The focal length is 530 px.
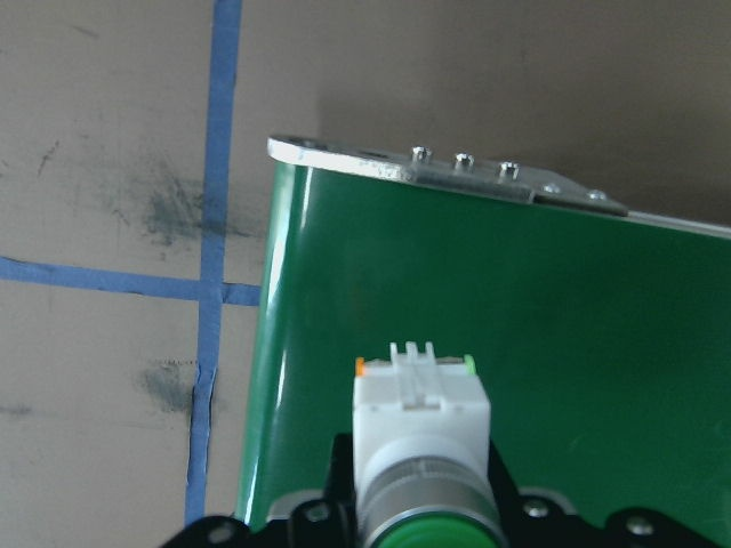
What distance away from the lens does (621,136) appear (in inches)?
9.04

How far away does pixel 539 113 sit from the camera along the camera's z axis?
22.5 centimetres

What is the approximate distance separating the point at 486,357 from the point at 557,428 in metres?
0.042

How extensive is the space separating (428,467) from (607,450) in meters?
0.111

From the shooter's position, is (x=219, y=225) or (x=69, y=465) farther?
(x=69, y=465)

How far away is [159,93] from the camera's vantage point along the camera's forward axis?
0.702 ft

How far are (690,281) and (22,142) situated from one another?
262 millimetres

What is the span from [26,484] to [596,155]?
0.327 metres

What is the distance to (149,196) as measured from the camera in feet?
0.748

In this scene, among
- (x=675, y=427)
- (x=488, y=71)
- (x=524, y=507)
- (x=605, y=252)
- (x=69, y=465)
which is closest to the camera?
(x=524, y=507)

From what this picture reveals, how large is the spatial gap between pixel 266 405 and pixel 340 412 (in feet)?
0.086

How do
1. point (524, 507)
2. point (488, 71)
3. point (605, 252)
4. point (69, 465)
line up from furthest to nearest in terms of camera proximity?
1. point (69, 465)
2. point (488, 71)
3. point (605, 252)
4. point (524, 507)

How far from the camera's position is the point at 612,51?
218 millimetres

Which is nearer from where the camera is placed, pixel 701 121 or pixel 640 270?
pixel 640 270

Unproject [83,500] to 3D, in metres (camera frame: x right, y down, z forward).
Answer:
(-0.154, 0.123, 0.281)

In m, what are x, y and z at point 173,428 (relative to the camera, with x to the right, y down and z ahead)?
(-0.101, 0.080, 0.268)

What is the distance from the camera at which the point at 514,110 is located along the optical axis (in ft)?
0.734

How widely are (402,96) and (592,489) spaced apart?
17.4 centimetres

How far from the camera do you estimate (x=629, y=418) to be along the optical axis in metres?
0.195

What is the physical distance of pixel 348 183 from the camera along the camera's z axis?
159mm

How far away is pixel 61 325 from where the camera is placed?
0.807 feet

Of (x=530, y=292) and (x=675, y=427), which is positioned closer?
(x=530, y=292)

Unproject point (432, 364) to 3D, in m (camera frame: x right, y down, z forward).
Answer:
(0.017, 0.026, 0.146)
